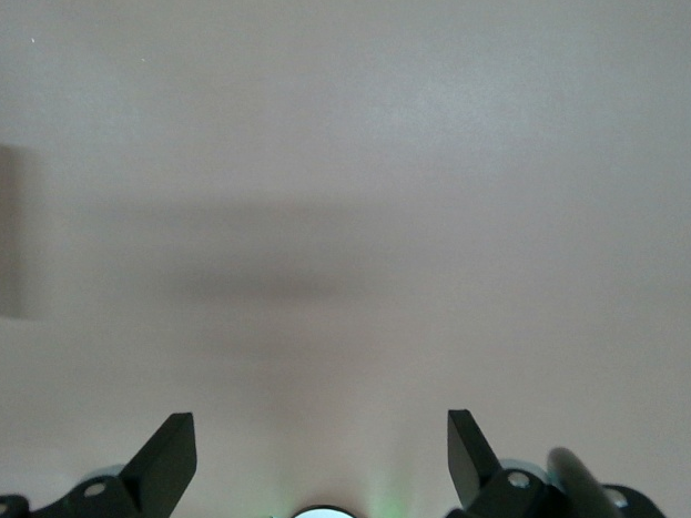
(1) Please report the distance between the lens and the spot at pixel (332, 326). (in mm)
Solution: 612 millimetres
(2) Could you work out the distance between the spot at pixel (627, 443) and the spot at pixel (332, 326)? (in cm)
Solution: 47 centimetres
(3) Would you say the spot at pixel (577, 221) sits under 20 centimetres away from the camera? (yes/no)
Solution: No
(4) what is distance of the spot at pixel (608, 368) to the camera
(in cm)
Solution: 60 centimetres
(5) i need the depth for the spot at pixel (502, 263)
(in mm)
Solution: 570 millimetres
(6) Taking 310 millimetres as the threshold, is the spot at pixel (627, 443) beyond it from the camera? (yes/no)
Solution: Yes
